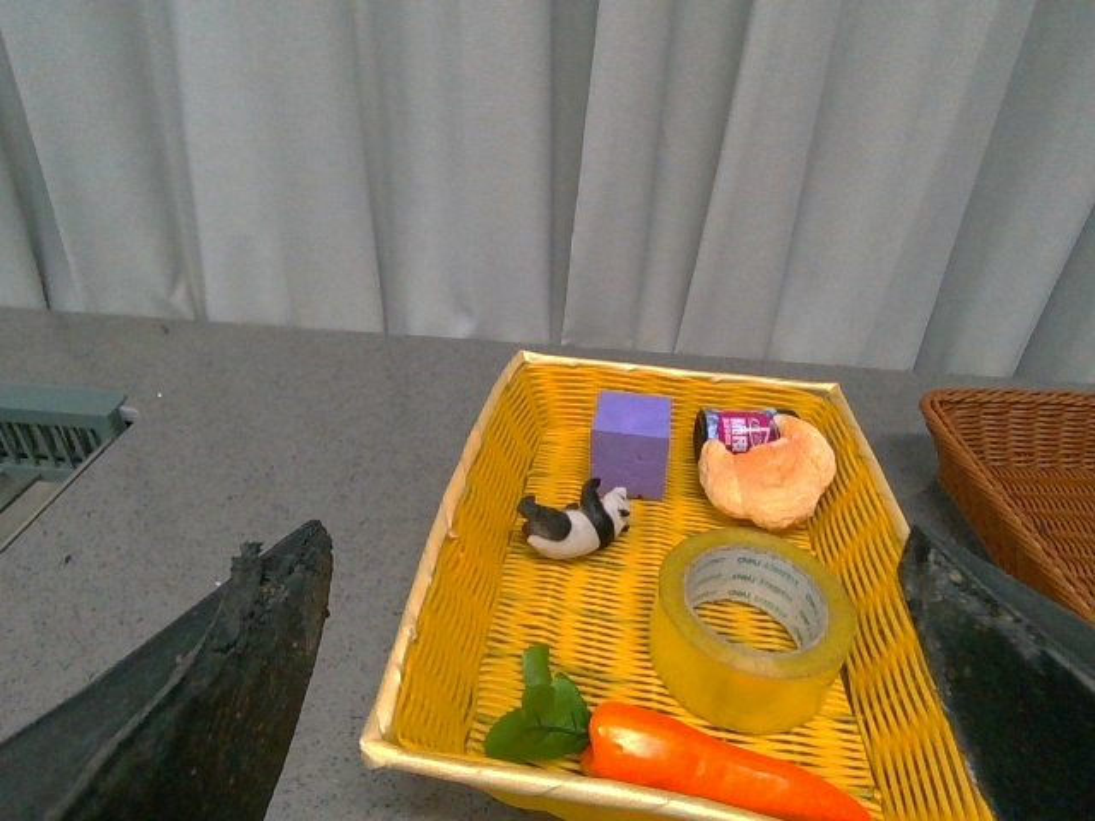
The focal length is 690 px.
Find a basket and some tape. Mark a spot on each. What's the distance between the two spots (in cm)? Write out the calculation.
Basket: pixel (485, 599), depth ~ 41.6 cm
Tape: pixel (743, 688), depth ~ 34.5 cm
Difference in the image plane ~ 14.0 cm
Depth difference = 41.6 - 34.5 = 7.1 cm
Straight-line distance = sqrt(difference in the image plane**2 + depth difference**2) = sqrt(14.0**2 + 7.1**2) = 15.7 cm
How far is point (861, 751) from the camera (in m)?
0.357
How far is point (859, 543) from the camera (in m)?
0.444
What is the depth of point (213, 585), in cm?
44.3
